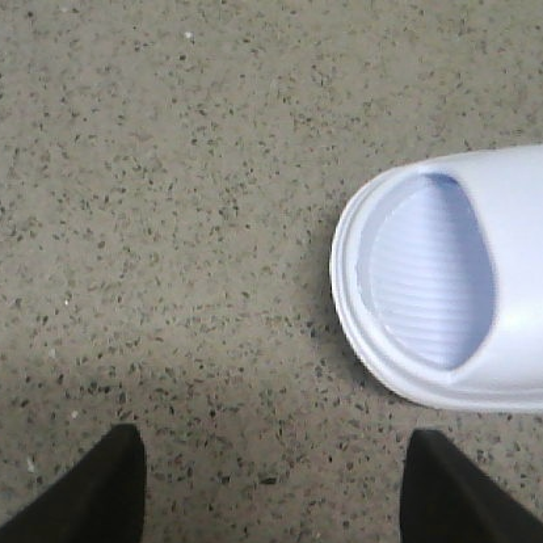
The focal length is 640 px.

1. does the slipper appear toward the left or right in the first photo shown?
right
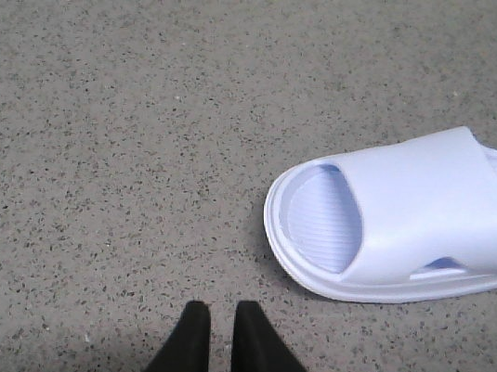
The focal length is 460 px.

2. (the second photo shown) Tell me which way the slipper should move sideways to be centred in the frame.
left
